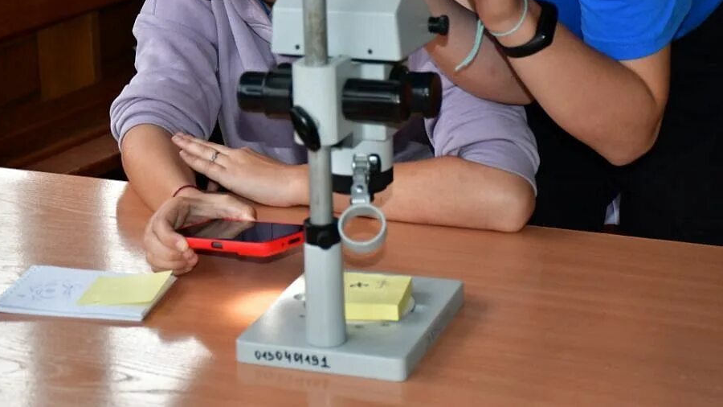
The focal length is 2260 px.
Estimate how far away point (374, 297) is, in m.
1.81
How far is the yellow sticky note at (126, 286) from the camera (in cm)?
190.4
